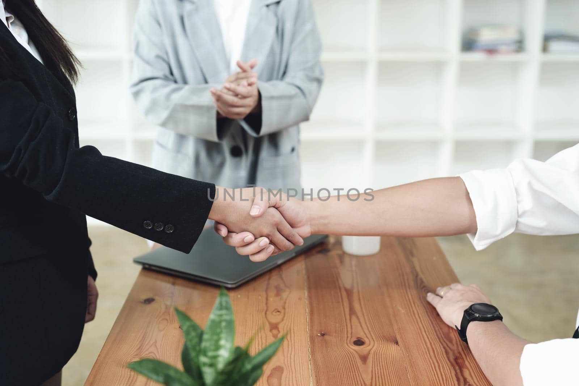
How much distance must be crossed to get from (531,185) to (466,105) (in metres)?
2.54

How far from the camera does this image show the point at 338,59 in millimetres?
3053

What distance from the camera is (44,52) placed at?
104 centimetres

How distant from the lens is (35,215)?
3.04 ft

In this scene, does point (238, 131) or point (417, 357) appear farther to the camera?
point (238, 131)

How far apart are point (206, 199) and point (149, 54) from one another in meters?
0.86

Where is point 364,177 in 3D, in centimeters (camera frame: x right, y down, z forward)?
(48, -10, 329)

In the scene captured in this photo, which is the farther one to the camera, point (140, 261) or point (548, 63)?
point (548, 63)

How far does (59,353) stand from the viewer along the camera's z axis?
37.9 inches

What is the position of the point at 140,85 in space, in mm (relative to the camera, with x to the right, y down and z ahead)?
(-477, -345, 1665)

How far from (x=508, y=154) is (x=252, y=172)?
7.83ft

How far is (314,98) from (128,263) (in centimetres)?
174

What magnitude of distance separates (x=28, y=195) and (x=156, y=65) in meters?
0.85

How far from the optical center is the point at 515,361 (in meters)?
0.78

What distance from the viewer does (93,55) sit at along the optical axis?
2.99 meters

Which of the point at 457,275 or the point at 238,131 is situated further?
the point at 457,275

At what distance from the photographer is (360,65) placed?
3344 mm

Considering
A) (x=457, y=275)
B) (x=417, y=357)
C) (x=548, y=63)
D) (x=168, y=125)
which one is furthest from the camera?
(x=548, y=63)

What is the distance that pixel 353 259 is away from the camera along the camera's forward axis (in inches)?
49.9

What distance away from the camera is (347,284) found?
112 cm

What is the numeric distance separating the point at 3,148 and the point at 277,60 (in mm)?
1079

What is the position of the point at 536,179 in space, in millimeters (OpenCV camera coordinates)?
(512, -28, 1080)

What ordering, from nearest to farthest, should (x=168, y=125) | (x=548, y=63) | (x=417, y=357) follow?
(x=417, y=357) < (x=168, y=125) < (x=548, y=63)
